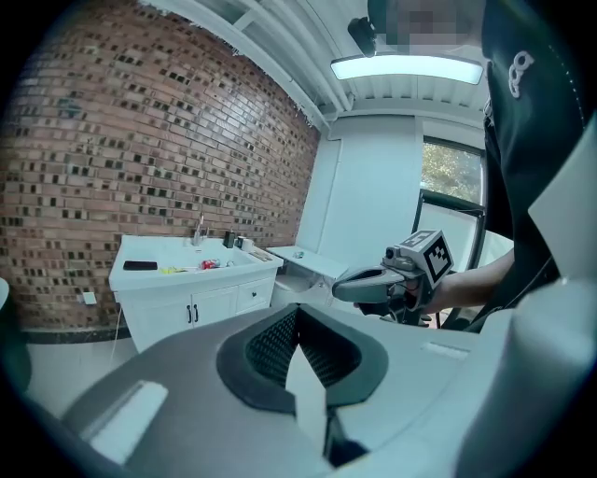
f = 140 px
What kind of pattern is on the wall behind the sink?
A brick pattern
Next: the surface at column 233, row 175 or the surface at column 280, row 237, which is closer to the camera? Reply in plain English.
Between the surface at column 233, row 175 and the surface at column 280, row 237, the lens is nearest to the surface at column 233, row 175.
What's the z-distance of the doors near column 196, row 310 from the camera? (in cm) Reply in plain English.
Measured from the camera, the doors near column 196, row 310 are 60.9 cm away.
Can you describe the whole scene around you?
You are in a bright room with a white vanity and a faucet standing by a reddish-brown wall, with a few small items on its top. On the right, a person in dark clothes holds a device with a black-and-white square marker, near a window. A long light is on overhead, and your own gripper fills the lower part of the view.
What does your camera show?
A room with a white sink cabinet against a wall, seen past a gripper, with a person in dark clothing holding another gripper-like device on the right.
